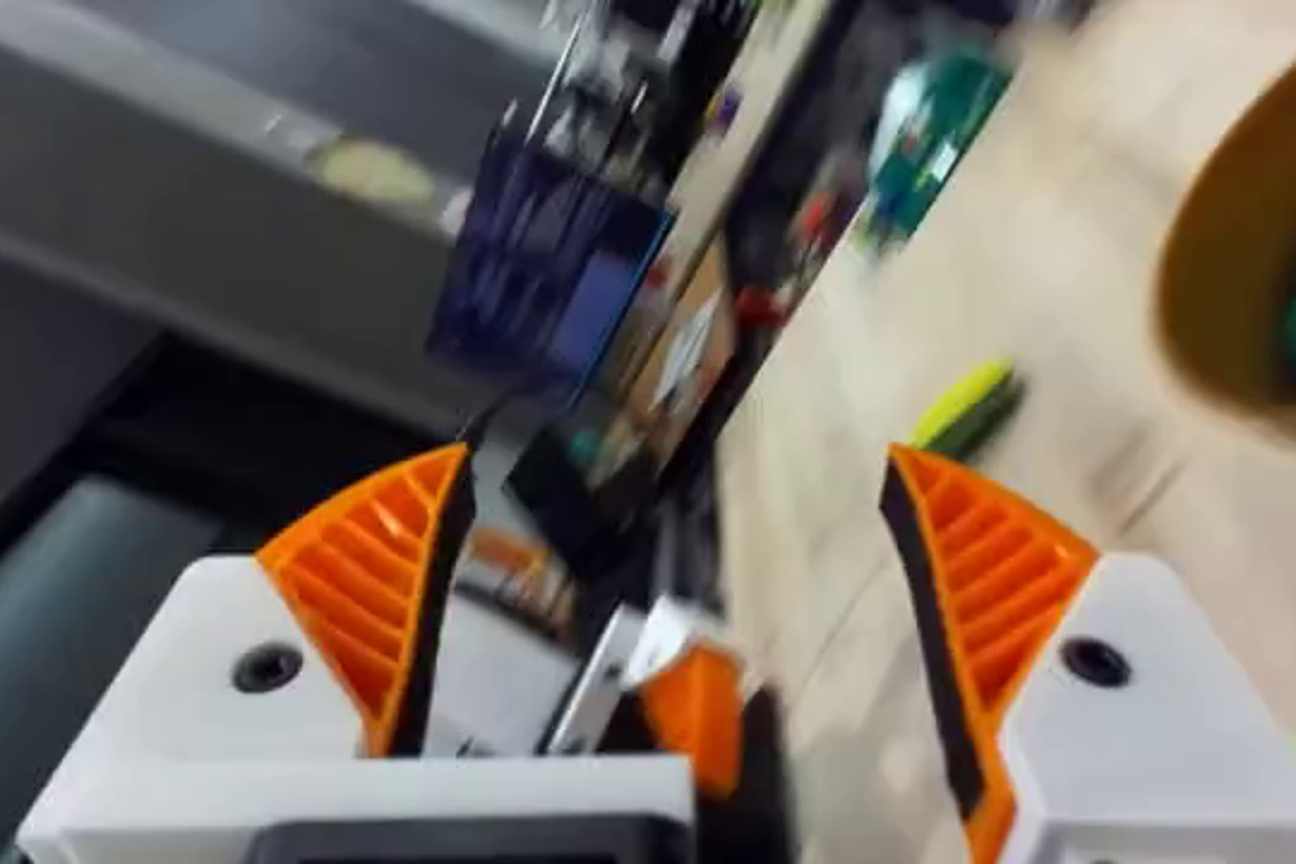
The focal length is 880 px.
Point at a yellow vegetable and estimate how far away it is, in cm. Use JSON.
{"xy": [963, 402], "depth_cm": 52.7}
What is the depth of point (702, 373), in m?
1.51
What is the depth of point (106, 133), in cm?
280.9
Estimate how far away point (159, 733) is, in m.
0.11
